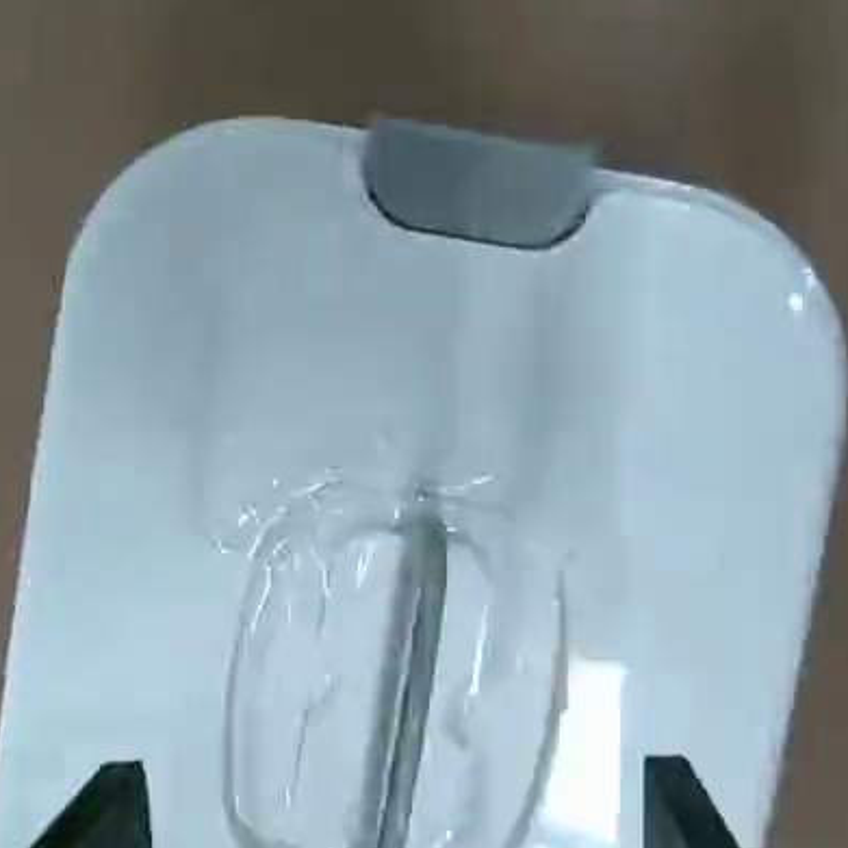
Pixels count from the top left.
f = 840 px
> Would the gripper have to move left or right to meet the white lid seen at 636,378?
Pretty sure it's right.
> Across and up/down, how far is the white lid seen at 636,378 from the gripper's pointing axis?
The gripper should go 63 mm to the right and 70 mm up.
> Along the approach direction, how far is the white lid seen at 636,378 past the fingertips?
About 102 mm.
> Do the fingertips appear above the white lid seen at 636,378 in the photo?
No.
